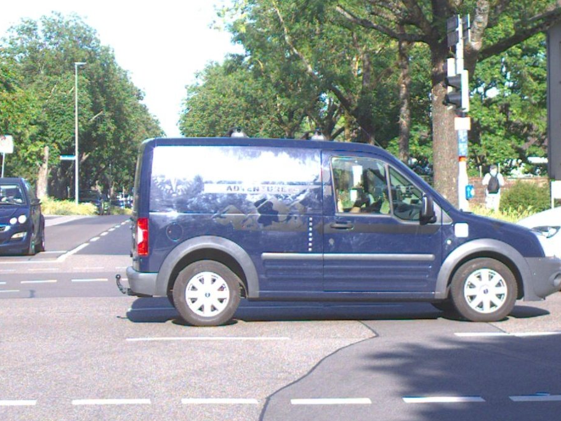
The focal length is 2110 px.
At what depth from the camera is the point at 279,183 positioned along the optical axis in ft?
65.6

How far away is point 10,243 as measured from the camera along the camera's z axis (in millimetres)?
37970

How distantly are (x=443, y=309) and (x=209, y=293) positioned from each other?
239 centimetres

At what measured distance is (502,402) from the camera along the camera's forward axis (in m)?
13.4

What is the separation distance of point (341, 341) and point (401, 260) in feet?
6.08

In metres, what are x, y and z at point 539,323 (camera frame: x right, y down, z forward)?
(2.46, 1.06, 20.13)

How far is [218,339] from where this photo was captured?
18730 mm

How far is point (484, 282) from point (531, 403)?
6.89m

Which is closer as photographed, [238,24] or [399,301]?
[399,301]

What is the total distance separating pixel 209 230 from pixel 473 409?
7.18m

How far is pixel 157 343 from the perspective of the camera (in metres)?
18.4

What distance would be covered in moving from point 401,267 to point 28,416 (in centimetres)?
794

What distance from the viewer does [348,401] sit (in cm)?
1347

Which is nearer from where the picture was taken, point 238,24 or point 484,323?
point 484,323

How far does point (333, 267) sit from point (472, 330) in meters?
1.50

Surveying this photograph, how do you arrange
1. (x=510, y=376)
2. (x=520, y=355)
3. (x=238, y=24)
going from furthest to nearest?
1. (x=238, y=24)
2. (x=520, y=355)
3. (x=510, y=376)

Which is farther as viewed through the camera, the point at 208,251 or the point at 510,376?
the point at 208,251

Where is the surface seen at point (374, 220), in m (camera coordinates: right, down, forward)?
(0.89, 0.10, 20.10)

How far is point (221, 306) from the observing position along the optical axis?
787 inches

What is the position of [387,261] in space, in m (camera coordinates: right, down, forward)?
(1.01, 0.48, 20.13)

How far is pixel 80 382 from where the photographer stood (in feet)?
48.1

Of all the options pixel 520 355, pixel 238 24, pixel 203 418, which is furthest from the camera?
pixel 238 24

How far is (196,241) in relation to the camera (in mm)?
19827
